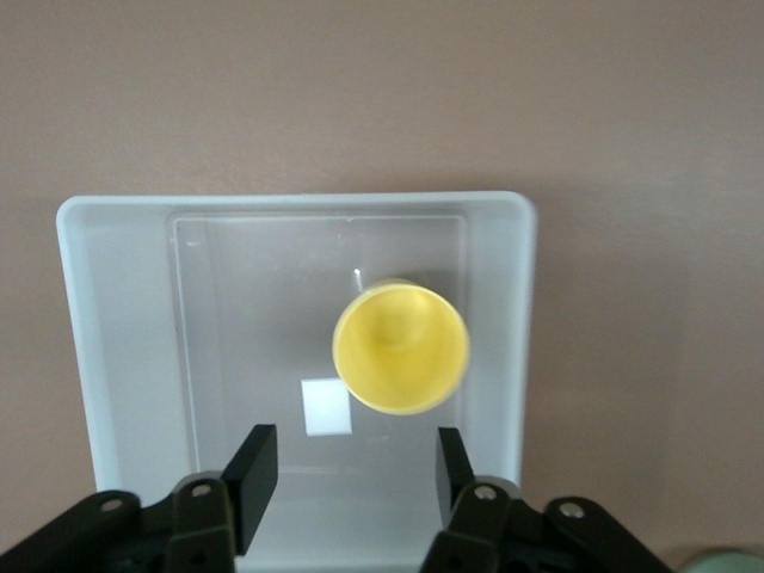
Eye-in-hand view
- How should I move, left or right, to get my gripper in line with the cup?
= right
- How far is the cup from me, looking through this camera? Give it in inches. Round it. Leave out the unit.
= 14
